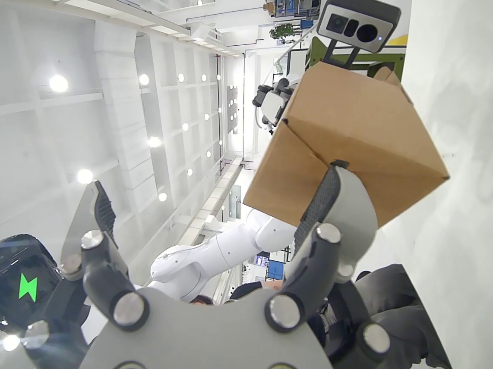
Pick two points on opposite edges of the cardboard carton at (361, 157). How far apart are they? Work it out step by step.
Real span ≈ 8.0 cm
Edges: (282, 120), (432, 190)
Span in the image = √((432 - 282)² + (190 - 120)²) = 166 px
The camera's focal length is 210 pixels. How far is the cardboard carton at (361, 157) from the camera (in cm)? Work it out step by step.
Distance = focal length × real span / span in the image = 210 × 8.0 / 166 = 10.1 cm
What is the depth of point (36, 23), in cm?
325.3
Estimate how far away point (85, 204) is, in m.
0.094
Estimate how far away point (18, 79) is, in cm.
313.5
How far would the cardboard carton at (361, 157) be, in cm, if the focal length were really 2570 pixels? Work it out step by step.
Distance = focal length × real span / span in the image = 2570 × 8.0 / 166 = 123.9 cm
